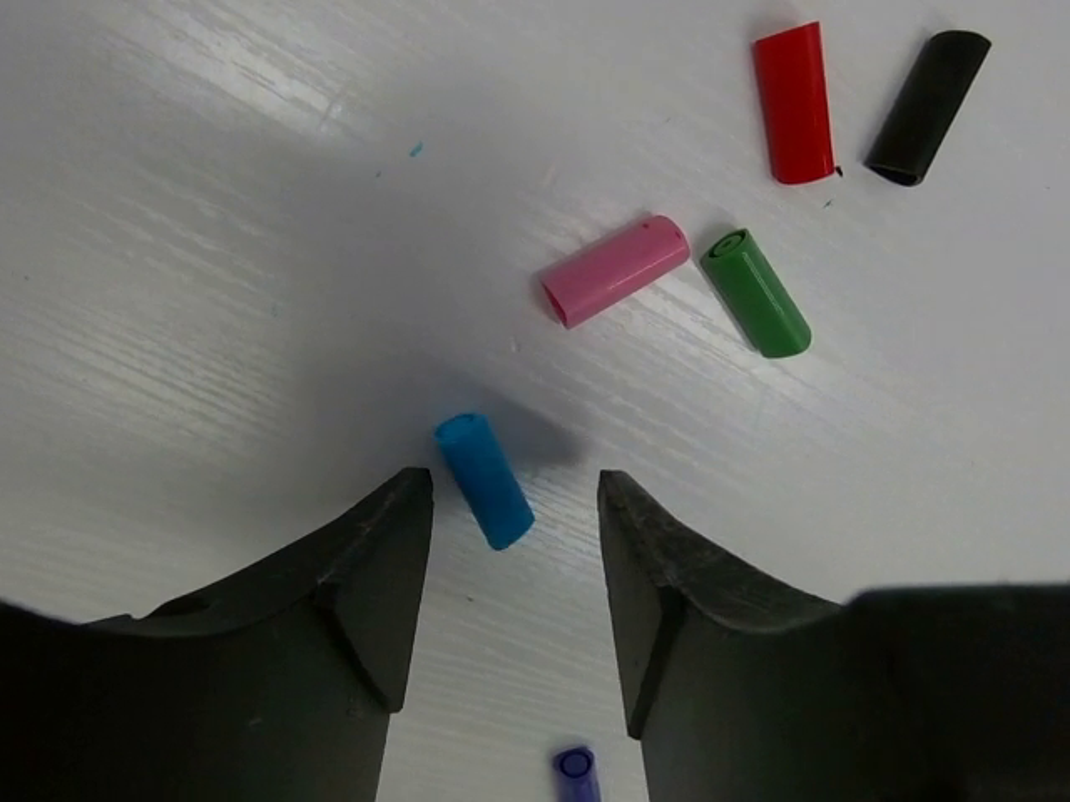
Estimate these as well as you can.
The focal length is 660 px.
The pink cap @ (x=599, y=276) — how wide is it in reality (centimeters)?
1.3 cm
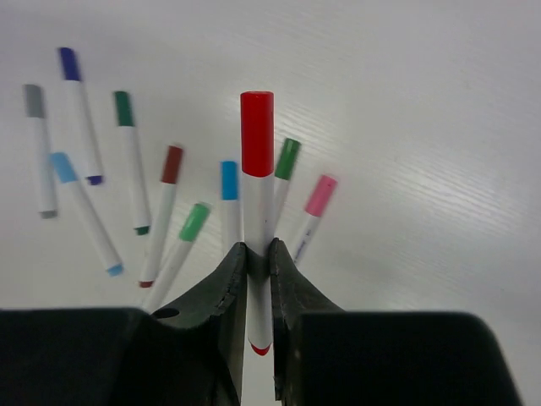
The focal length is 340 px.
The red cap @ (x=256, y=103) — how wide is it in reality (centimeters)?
1.1 cm
